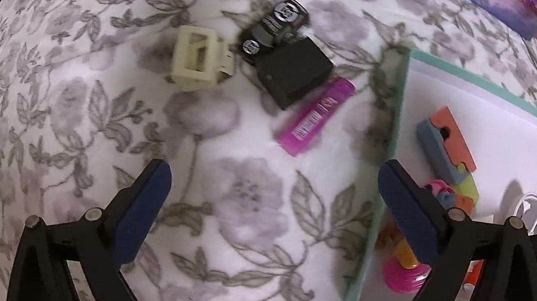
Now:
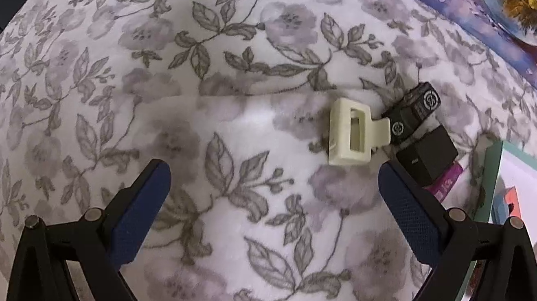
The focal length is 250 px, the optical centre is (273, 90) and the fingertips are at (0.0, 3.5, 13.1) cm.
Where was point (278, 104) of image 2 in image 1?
[138, 46]
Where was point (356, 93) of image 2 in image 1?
[211, 23]
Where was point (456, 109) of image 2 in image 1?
[339, 22]
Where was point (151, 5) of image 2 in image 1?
out of view
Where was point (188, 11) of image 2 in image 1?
out of view
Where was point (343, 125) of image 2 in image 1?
[179, 48]
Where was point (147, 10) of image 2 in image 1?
[66, 1]
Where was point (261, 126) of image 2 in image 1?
[127, 67]
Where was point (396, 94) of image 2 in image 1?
[255, 16]
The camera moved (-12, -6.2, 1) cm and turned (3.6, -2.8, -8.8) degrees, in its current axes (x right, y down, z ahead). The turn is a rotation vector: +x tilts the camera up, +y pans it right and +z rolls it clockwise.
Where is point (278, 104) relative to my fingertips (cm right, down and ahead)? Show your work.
In image 1: (138, 46)
Lens distortion: too large to triangulate
Estimated depth ≈ 21.9 cm
Right of the camera = (x - centre x) * depth / focal length = (278 - 273) * 21.9 / 250 = 0.4 cm
Down from the camera = (y - centre y) * depth / focal length = (104 - 90) * 21.9 / 250 = 1.2 cm
Offset = (right, down, depth) - fingertips = (0.4, 1.2, 21.9) - (0.0, 3.5, 13.1) = (0.4, -2.3, 8.8) cm
If I closed now, would that point be between the fingertips? no
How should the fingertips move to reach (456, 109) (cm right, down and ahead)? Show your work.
In image 1: (339, 22)
Lens distortion: too large to triangulate
Estimated depth ≈ 22.4 cm
Right of the camera ≈ 20.4 cm
Down from the camera ≈ 2.0 cm
Offset = (right, down, depth) - fingertips = (20.4, 2.0, 22.4) - (0.0, 3.5, 13.1) = (20.4, -1.5, 9.3) cm
If I closed now, would that point be between the fingertips? no
